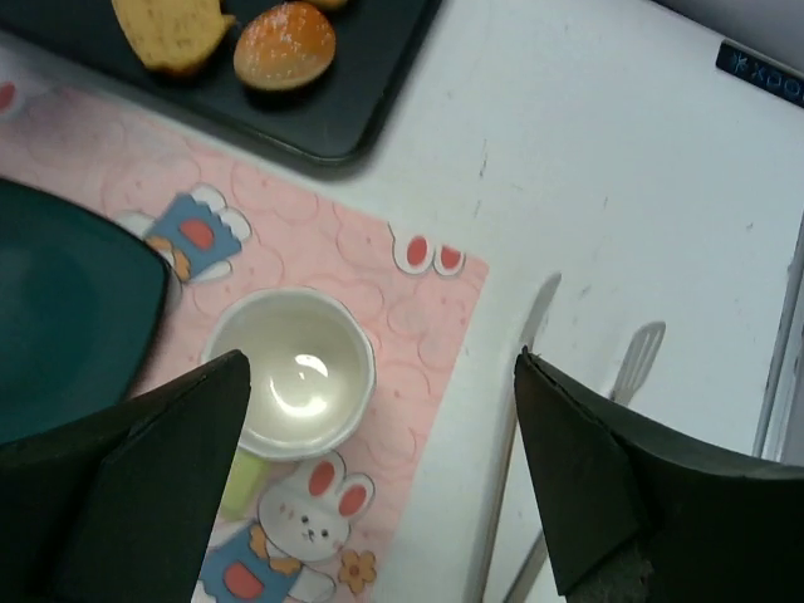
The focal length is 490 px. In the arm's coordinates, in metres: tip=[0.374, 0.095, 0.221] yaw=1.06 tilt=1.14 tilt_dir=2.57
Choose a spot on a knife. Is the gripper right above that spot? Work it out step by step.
Knife: at (508, 427)
Going straight down, the gripper lands at: (365, 389)
Gap right in the image: about 0.109 m
Gap up in the image: about -0.016 m
Image right, in the arm's axes = (cos(yaw), sin(yaw)) = (cos(1.06), sin(1.06)) = (0.489, 0.872)
Image up, in the arm's axes = (-sin(yaw), cos(yaw)) = (-0.872, 0.489)
Move = gap right * image right + gap up * image up = 0.109 * (0.489, 0.872) + (-0.016) * (-0.872, 0.489) = (0.067, 0.087) m
Target = tip + move = (0.374, 0.095) + (0.067, 0.087) = (0.441, 0.182) m
Distance to move = sqrt(0.067^2 + 0.087^2) = 0.110 m
Lined up (within 0.02 m)? 0.110 >= 0.02, so no
